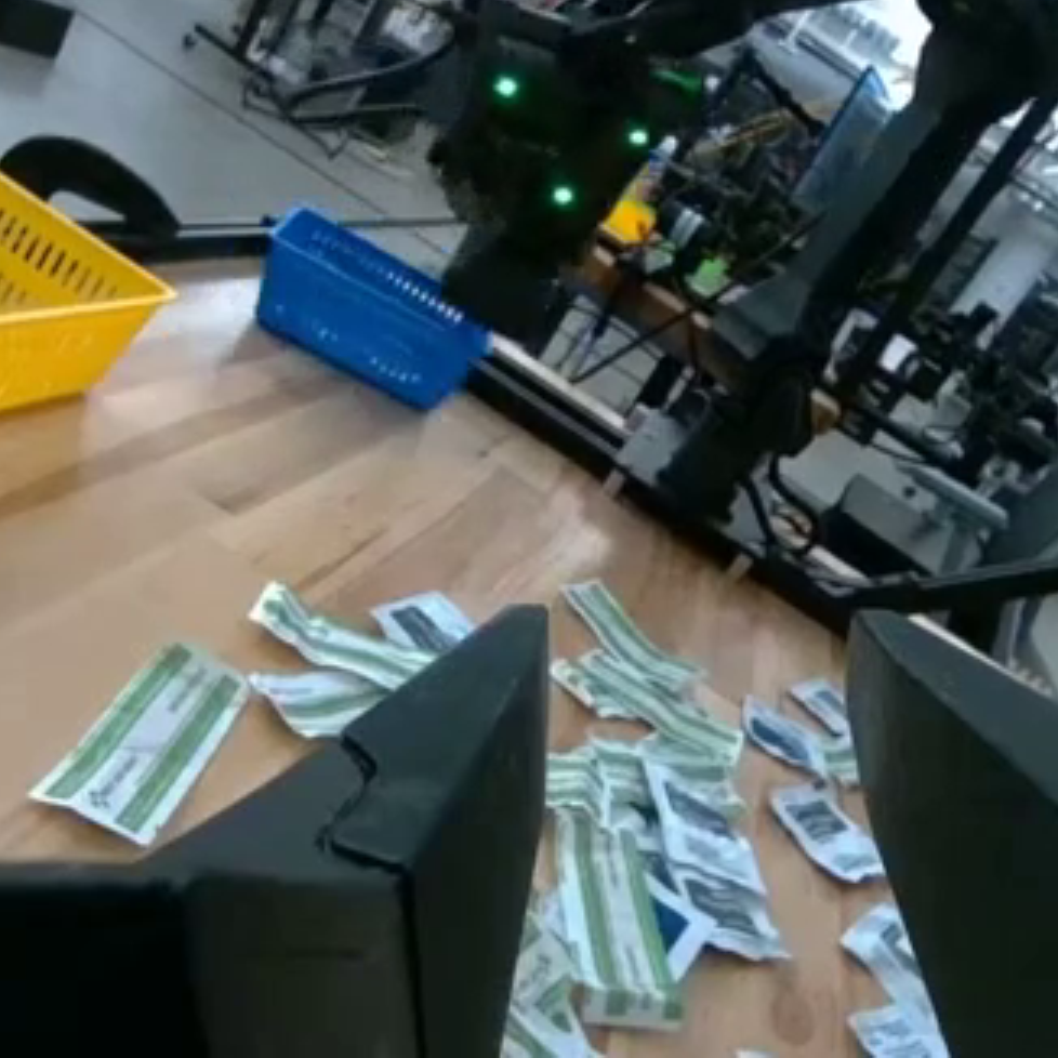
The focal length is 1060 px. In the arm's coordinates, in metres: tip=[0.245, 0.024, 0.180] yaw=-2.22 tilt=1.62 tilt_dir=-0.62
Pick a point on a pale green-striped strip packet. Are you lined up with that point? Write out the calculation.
Pale green-striped strip packet: at (124, 777)
Going straight down, the gripper lands: below the image
Gap right in the image ≈ -0.062 m
Gap up in the image ≈ 0.165 m
Image right, in the arm's axes = (cos(yaw), sin(yaw)) = (cos(-2.22), sin(-2.22)) = (-0.605, -0.797)
Image up, in the arm's axes = (-sin(yaw), cos(yaw)) = (0.797, -0.605)
Move = gap right * image right + gap up * image up = -0.062 * (-0.605, -0.797) + 0.165 * (0.797, -0.605) = (0.169, -0.050) m
New position = tip + move = (0.245, 0.024) + (0.169, -0.050) = (0.414, -0.026) m
Distance to move = sqrt(0.169^2 + (-0.050)^2) = 0.176 m
Lined up (within 0.02 m)? 0.176 >= 0.02, so no
